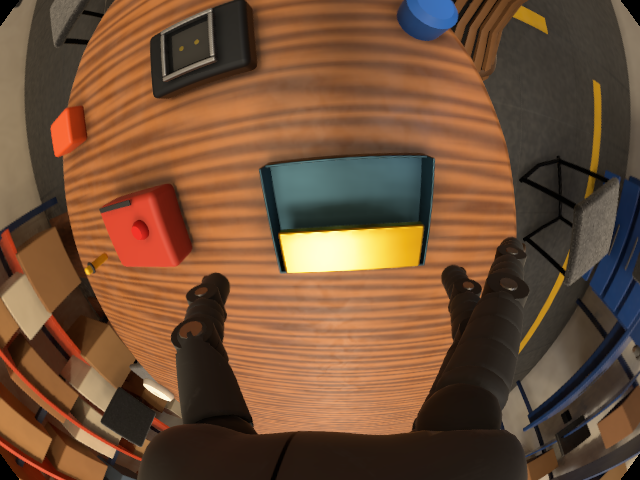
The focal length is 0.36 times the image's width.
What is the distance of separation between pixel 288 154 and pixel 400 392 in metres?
0.625

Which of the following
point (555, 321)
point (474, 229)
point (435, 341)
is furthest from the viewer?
point (555, 321)

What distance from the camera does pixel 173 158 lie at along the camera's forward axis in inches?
9.99

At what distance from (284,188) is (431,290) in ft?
0.873

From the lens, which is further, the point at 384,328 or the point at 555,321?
the point at 555,321

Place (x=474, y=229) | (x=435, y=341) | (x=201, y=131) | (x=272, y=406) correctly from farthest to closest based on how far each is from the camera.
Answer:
(x=272, y=406), (x=435, y=341), (x=474, y=229), (x=201, y=131)

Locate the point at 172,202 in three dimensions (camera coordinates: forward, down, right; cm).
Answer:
(26.5, -5.0, -19.8)

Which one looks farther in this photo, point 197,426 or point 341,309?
point 341,309

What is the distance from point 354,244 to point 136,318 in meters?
0.579

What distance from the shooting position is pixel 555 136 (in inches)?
29.86

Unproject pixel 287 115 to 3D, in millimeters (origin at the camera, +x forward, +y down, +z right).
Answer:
(228, -137, -36)

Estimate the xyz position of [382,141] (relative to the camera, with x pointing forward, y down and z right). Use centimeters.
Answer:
(23.5, -10.9, 6.9)

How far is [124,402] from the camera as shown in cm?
111.0

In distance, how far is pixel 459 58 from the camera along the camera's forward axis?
0.174 m

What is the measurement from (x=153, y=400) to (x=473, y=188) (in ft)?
11.869

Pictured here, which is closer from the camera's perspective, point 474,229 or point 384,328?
point 474,229

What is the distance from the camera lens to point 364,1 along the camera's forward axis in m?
0.154

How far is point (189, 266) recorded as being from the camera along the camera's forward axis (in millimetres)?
337

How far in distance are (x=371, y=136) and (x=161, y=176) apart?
283 millimetres

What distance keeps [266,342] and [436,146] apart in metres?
0.432

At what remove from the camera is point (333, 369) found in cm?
44.9

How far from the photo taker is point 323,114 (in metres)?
0.225

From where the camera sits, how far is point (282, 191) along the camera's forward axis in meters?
0.267
